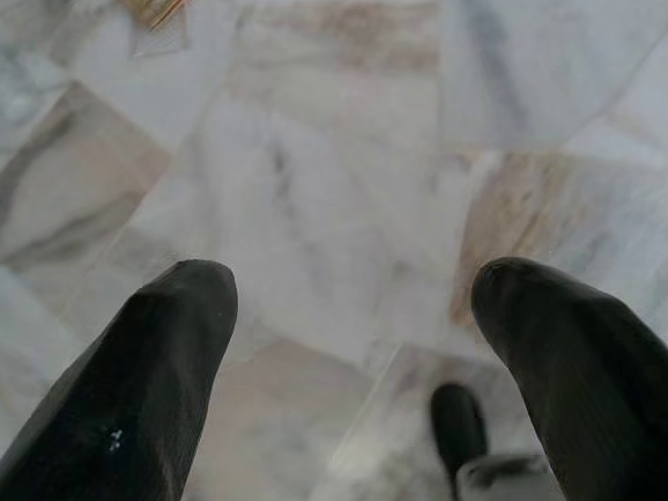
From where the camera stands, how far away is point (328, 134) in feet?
2.41

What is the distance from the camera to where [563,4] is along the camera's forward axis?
71.2 centimetres

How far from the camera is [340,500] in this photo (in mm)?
663

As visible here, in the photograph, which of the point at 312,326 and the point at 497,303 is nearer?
the point at 497,303

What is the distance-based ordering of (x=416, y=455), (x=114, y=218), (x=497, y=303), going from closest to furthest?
1. (x=497, y=303)
2. (x=416, y=455)
3. (x=114, y=218)

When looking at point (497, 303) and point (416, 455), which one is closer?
point (497, 303)

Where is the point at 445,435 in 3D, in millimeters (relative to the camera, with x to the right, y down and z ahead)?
(151, 250, 633)

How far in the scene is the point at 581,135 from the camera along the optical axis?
68.0 cm

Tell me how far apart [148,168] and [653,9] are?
32.71 inches

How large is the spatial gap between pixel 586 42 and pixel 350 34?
1.170ft

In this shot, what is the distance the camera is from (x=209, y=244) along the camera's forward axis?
0.75 metres

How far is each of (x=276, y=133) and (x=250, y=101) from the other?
78 millimetres

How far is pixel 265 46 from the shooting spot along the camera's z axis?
781mm

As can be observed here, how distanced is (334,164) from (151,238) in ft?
1.10

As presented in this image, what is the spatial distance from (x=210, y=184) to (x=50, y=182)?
31.8 centimetres

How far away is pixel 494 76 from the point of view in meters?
0.71

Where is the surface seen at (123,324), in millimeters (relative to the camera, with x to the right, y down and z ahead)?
(-30, 11, 67)

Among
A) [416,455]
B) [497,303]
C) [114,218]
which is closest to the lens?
[497,303]

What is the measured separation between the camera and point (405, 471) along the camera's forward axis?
655mm

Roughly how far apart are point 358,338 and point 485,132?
358 mm

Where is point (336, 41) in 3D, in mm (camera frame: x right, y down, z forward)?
(5, -338, 756)

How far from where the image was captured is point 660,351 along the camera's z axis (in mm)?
63

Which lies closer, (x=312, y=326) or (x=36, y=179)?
(x=312, y=326)
